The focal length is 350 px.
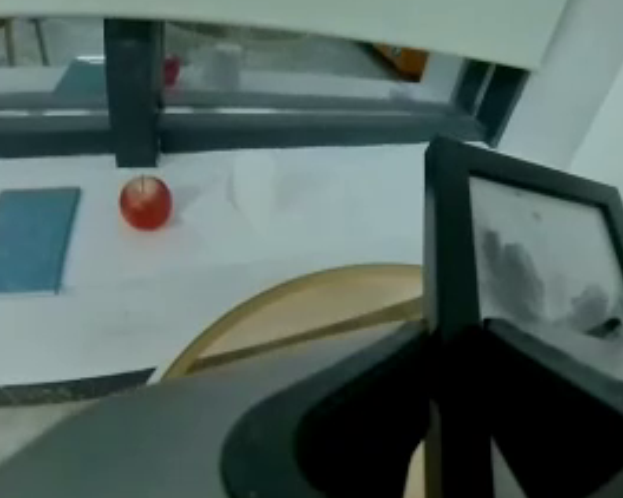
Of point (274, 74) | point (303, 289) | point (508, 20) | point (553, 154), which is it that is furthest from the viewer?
point (274, 74)

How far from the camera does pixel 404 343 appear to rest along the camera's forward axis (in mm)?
106

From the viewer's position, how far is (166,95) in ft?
2.534

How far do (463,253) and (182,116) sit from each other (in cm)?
73.8

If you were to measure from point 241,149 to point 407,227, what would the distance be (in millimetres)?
382

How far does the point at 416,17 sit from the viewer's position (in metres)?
0.530

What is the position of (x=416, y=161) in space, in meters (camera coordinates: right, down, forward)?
(0.247, -0.209, 0.829)

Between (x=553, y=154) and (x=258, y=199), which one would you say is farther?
(x=553, y=154)

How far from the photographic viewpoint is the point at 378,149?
84.2cm

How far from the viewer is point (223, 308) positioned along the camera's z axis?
539 mm

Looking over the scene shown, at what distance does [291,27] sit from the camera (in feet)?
1.663

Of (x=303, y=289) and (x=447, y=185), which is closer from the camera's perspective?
(x=447, y=185)

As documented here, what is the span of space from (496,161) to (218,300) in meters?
0.474

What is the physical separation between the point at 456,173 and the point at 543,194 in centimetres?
4.2

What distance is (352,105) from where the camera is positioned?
35.04 inches

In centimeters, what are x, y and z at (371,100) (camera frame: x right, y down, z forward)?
(14.9, -40.8, 93.2)

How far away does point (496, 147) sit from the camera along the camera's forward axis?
92.3 cm

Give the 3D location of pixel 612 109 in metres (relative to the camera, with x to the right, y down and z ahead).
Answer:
(0.696, -0.308, 0.590)

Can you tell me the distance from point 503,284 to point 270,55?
120.6 cm

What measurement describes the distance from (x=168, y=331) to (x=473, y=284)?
467 mm

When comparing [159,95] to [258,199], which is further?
[159,95]

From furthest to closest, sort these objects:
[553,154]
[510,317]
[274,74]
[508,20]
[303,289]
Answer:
1. [274,74]
2. [553,154]
3. [508,20]
4. [303,289]
5. [510,317]

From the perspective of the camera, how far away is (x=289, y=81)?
0.963 meters
